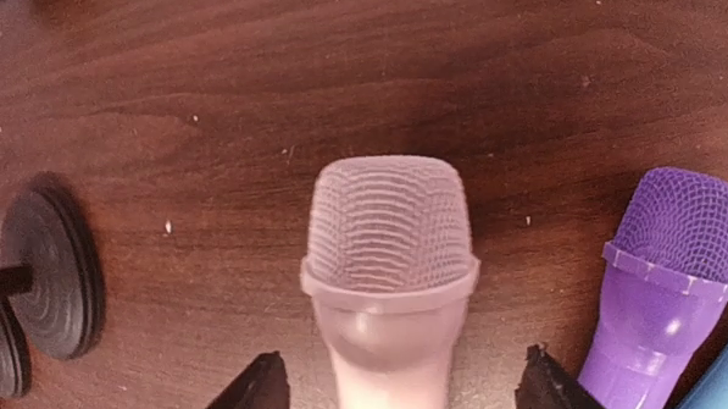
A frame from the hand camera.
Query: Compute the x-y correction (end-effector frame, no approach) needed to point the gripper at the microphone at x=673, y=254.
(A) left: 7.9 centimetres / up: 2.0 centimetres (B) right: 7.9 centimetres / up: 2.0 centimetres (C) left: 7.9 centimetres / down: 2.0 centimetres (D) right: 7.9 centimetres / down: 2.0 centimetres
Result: B
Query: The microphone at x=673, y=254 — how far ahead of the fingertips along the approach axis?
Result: 1.7 centimetres
